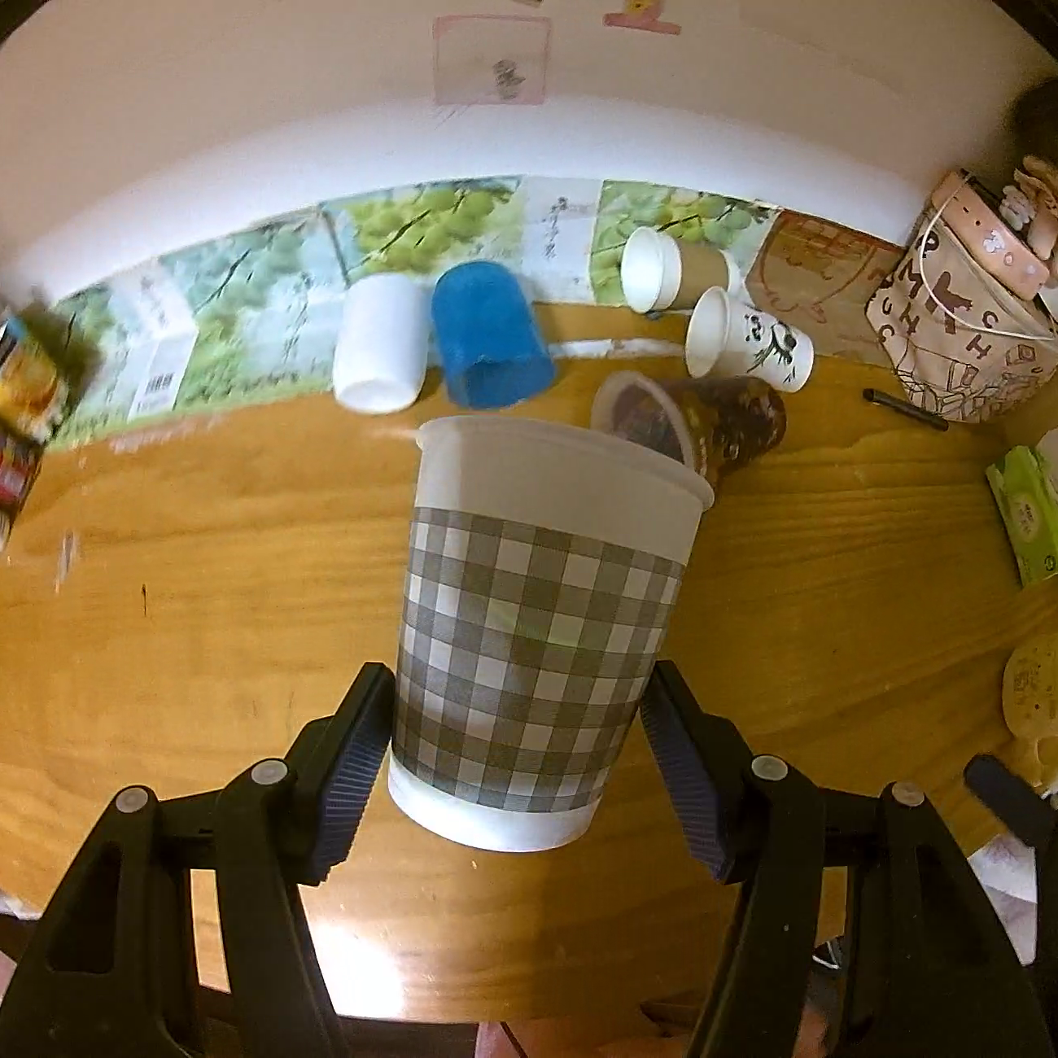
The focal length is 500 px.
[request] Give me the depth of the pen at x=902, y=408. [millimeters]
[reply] 348 millimeters
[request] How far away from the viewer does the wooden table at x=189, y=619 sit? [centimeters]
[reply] 28.3 centimeters
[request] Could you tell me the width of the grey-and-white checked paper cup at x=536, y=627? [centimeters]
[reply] 5.2 centimeters
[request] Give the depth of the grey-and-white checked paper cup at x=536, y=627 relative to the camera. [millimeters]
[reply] 86 millimeters
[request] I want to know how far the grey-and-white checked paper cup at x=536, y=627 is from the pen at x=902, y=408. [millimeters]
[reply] 463 millimeters
